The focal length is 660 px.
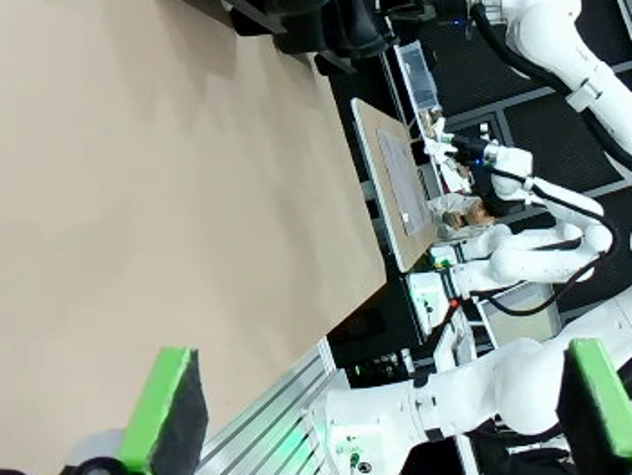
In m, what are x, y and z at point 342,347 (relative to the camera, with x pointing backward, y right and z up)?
(-2.156, 0.083, -0.366)

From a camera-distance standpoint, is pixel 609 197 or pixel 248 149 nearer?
pixel 248 149

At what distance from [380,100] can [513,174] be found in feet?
9.19

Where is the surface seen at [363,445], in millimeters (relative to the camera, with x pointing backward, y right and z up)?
(-1032, 72, -339)

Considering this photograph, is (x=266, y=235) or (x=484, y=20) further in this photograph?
(x=484, y=20)

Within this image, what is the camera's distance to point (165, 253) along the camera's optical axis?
0.50 m

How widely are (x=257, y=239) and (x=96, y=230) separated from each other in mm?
279

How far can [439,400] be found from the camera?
1017mm

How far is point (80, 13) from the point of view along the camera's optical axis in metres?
0.46

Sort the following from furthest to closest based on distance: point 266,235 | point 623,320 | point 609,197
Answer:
point 609,197 → point 623,320 → point 266,235

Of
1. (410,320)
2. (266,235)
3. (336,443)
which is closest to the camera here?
(266,235)

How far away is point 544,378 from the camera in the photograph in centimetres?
92.4

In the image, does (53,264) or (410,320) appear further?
(410,320)

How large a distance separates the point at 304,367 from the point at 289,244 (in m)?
0.36

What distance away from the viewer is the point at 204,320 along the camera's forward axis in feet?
1.75

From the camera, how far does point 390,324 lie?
2084mm

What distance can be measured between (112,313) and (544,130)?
4465 mm

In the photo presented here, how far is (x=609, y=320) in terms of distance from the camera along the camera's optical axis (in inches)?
37.93

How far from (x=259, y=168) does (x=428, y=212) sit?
2225 mm

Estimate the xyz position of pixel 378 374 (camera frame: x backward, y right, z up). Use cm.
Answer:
(-233.2, 21.8, -49.8)

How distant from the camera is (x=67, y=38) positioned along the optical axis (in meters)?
0.44

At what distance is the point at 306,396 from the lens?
104.4cm

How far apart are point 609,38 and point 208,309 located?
457.7 centimetres
